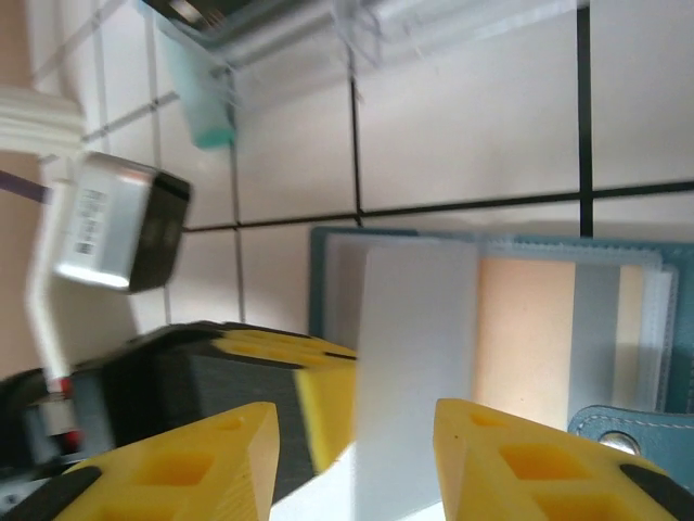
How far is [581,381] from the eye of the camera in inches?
5.89

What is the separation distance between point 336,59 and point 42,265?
15.7 cm

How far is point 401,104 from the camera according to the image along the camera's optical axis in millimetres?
189

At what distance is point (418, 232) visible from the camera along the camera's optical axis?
0.189m

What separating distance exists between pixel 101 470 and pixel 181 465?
0.49 inches

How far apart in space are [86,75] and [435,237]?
0.413 meters

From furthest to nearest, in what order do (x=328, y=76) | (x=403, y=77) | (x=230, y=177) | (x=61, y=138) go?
(x=61, y=138), (x=230, y=177), (x=328, y=76), (x=403, y=77)

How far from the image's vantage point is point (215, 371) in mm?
137

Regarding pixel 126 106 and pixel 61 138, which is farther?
pixel 61 138

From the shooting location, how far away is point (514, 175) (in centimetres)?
16.0

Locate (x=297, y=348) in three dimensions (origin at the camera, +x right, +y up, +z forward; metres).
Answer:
(-0.019, -0.032, 0.164)

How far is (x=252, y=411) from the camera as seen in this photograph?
8.3 centimetres

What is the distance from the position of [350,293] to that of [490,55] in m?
0.121

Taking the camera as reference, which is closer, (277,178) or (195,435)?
(195,435)

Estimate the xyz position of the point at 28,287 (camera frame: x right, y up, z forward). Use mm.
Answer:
(-431, -30, 575)

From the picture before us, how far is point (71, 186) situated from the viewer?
0.128 m

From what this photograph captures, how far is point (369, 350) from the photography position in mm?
138

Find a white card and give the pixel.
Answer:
(418,347)
